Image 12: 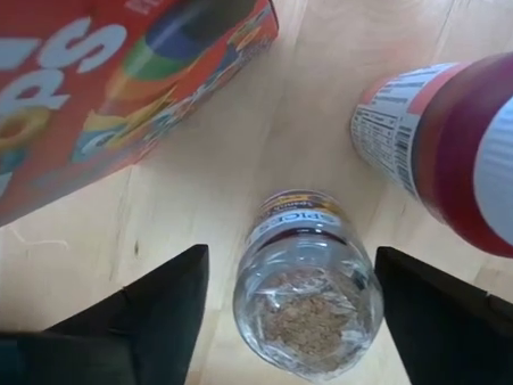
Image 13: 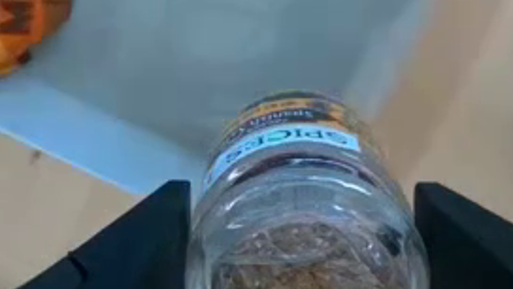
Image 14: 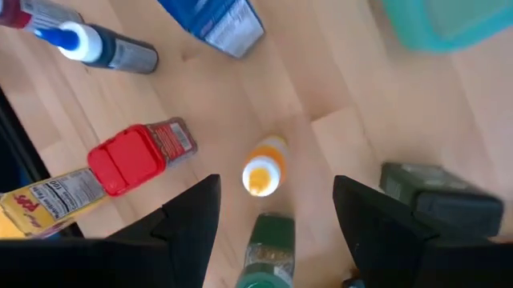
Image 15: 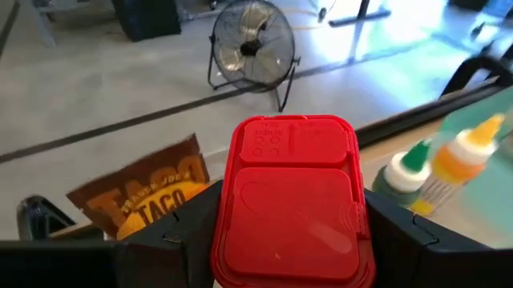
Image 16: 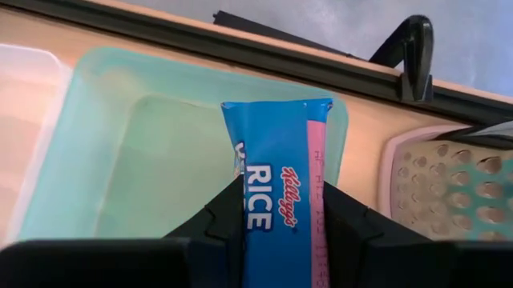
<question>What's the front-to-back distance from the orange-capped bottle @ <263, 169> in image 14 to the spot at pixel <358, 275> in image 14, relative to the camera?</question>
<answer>10.6 centimetres</answer>
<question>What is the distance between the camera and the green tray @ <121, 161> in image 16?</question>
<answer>23.1 centimetres</answer>
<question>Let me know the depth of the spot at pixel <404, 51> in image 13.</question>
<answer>28.8 centimetres</answer>
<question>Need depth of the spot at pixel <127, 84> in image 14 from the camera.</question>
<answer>29.5 centimetres</answer>
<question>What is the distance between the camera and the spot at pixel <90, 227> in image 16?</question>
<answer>22.2 centimetres</answer>
